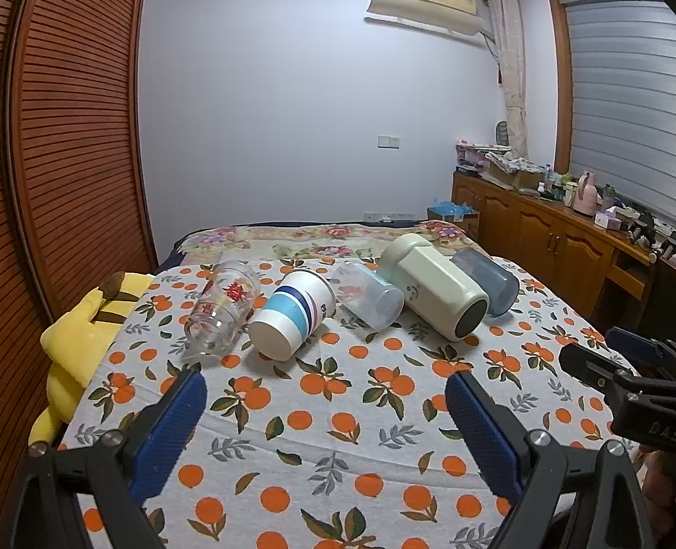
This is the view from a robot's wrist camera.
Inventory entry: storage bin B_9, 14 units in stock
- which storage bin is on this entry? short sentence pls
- The storage bin is B_9.
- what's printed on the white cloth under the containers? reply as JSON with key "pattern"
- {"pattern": "oranges and leaves"}
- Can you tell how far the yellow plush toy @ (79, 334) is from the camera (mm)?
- About 384 millimeters
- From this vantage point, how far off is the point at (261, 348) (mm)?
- About 297 millimeters
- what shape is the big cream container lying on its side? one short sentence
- It's roughly a cylinder with rounded edges.
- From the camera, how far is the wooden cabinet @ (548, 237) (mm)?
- About 1406 millimeters
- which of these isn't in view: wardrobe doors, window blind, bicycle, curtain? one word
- Bicycle
